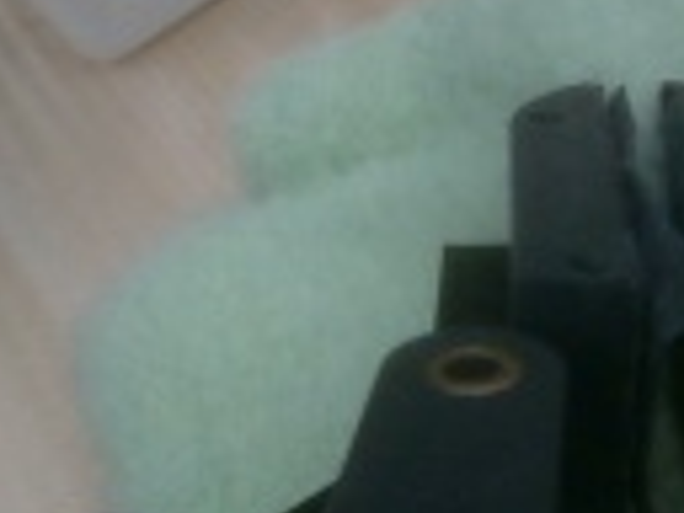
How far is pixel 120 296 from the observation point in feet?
0.59

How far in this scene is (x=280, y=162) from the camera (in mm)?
155

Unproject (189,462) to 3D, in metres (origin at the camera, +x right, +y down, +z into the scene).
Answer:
(-0.016, 0.023, 0.141)

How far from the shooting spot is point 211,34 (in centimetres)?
20.7

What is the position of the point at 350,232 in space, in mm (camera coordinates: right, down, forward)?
(1, -3, 140)

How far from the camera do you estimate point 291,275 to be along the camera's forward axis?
5.45 inches

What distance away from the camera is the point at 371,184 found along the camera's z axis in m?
0.14

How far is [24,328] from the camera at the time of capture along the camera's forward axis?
0.633 ft

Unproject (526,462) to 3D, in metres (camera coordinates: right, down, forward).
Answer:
(0.009, 0.010, 0.059)

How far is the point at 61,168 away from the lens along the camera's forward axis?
203mm

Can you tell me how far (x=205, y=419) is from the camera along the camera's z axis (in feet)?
0.46

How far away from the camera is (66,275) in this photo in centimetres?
19.5
